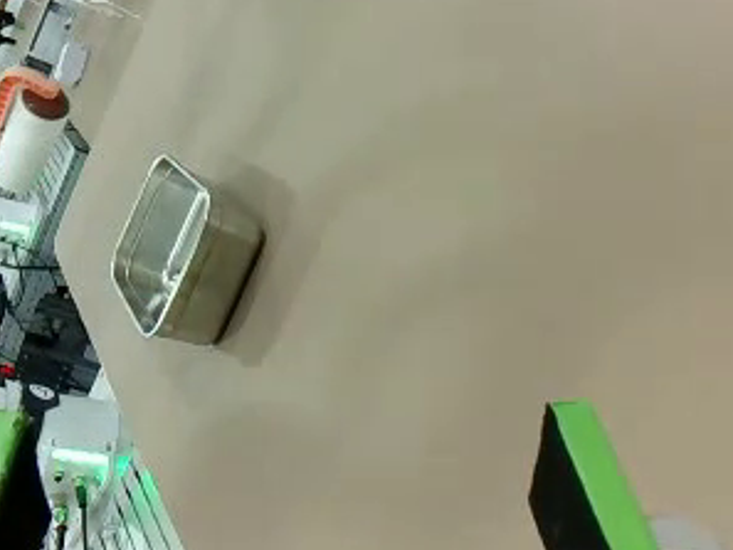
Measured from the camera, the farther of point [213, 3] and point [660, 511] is point [213, 3].
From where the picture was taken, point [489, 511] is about 41 centimeters away.
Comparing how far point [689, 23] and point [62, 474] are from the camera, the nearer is point [689, 23].
